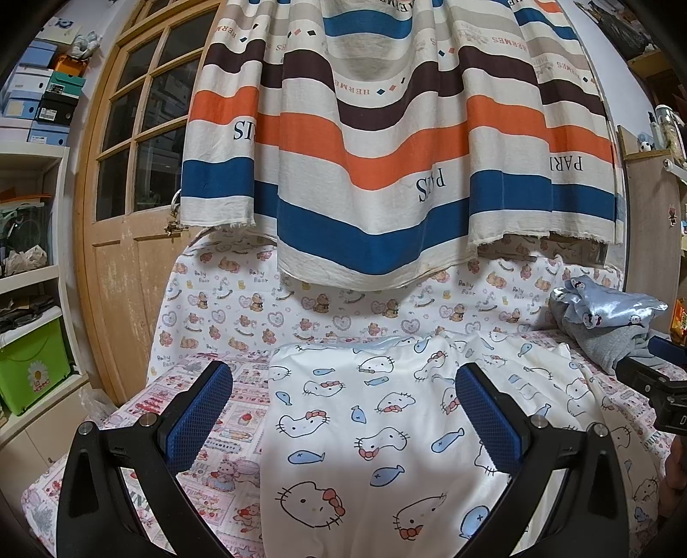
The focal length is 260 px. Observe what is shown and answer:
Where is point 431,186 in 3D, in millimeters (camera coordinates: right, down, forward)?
(140, -156, 374)

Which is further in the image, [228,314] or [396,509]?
[228,314]

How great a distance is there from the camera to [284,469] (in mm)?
172

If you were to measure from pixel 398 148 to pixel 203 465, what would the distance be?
1.538ft

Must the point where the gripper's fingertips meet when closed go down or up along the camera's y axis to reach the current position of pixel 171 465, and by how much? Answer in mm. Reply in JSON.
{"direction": "down", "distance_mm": 17}

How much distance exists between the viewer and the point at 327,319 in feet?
1.585

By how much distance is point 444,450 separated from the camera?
0.599 feet

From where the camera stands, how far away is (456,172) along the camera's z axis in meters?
0.410

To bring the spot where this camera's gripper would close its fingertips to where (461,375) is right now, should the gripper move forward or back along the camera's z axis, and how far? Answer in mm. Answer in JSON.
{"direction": "back", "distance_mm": 30}

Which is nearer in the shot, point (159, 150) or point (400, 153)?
point (400, 153)

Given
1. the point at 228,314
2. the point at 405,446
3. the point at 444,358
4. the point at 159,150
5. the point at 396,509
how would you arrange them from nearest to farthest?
the point at 396,509
the point at 405,446
the point at 444,358
the point at 228,314
the point at 159,150

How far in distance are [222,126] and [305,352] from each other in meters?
0.396

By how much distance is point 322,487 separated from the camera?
155 millimetres

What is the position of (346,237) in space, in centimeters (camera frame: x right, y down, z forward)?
(0.6, -6.9, 36.5)

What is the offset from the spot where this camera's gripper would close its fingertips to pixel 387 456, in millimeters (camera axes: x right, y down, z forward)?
(39, 108, 56)

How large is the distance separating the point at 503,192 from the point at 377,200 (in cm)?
20.6

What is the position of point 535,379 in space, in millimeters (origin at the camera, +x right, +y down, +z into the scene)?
(255, 123, 262)

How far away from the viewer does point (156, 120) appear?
58.4 cm

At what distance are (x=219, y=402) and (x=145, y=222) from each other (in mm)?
839

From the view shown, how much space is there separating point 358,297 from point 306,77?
391 millimetres

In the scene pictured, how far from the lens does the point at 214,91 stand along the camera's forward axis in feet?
1.105

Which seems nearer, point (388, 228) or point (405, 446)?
point (405, 446)

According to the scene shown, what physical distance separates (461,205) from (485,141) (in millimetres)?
129

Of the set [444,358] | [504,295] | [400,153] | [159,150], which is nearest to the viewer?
[444,358]

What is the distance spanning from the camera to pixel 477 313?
46.3 centimetres

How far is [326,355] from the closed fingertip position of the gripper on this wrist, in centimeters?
23.6

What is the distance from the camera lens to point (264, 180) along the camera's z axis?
0.456 meters
